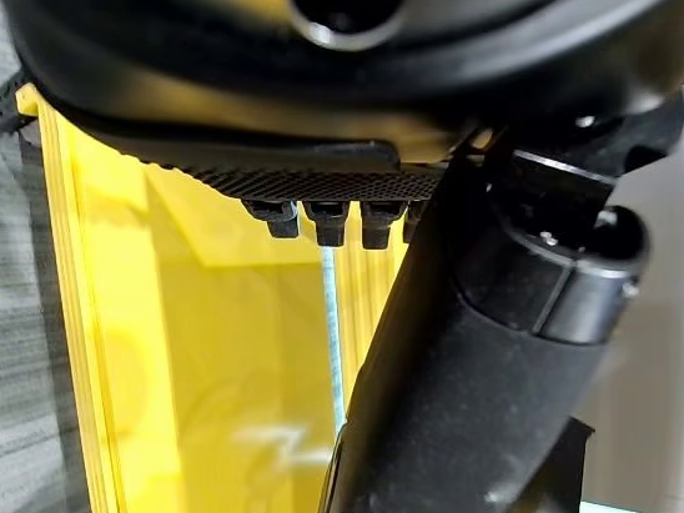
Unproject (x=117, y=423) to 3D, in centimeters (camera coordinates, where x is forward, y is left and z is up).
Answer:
(47.3, 27.2, -20.4)

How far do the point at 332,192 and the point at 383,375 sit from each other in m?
0.043

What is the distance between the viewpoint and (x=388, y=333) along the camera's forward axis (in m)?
0.073

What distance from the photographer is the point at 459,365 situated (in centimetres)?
5.9

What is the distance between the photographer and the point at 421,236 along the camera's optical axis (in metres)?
0.068

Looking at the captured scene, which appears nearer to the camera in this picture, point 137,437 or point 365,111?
point 365,111

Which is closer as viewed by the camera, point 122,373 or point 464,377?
point 464,377

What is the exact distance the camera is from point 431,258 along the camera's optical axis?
62 millimetres

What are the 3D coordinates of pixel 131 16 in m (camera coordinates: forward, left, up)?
(0.047, 0.025, 0.028)

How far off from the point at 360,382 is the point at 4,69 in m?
0.708

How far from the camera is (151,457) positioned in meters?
0.492

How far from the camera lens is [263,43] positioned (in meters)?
0.049

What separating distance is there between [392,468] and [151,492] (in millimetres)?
558

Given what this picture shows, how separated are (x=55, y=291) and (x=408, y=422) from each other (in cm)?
66.6

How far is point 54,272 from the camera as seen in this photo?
0.574m

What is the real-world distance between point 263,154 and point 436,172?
0.034 m

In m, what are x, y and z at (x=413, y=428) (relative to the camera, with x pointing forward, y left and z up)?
(0.065, -0.013, -0.030)

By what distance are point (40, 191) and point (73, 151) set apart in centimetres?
17.3

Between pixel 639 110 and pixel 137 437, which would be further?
pixel 137 437

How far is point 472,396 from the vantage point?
2.33 inches

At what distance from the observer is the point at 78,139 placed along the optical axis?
45.4 cm
